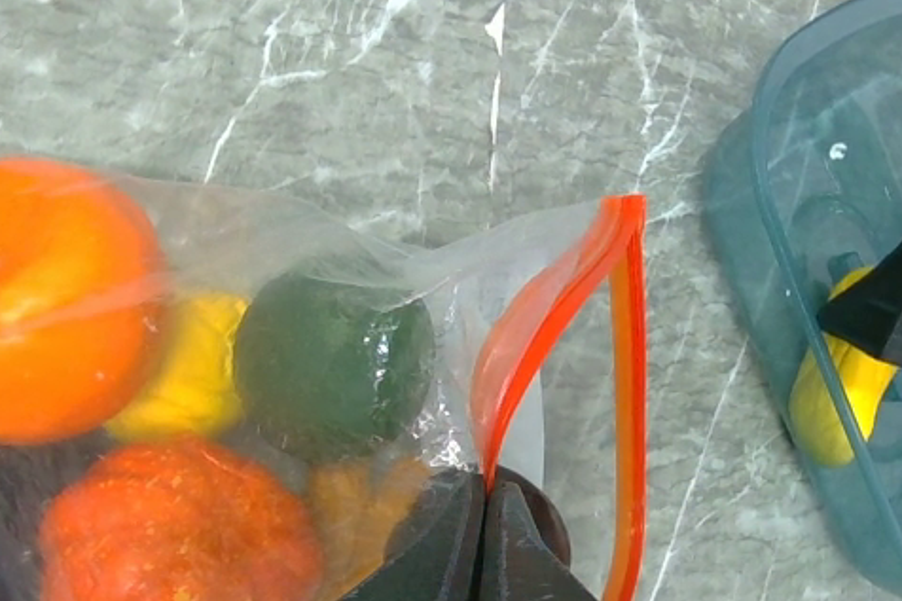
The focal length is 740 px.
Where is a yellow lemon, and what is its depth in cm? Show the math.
Location: (184, 370)
Opposite edges: (173, 432), (182, 300)
Size in pixels = √((182 − 173)² + (432 − 300)²) = 132 px
Physical size ≈ 4.5 cm
Distance from the camera = focal length × physical size ÷ size in pixels = 740 × 4.5 ÷ 132 = 25.2 cm
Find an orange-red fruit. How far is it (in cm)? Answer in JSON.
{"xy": [175, 528], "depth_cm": 21.5}
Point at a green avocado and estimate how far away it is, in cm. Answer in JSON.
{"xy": [330, 357], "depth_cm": 26.0}
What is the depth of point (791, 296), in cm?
38.5
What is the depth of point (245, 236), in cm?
30.4
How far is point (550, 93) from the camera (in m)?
0.385
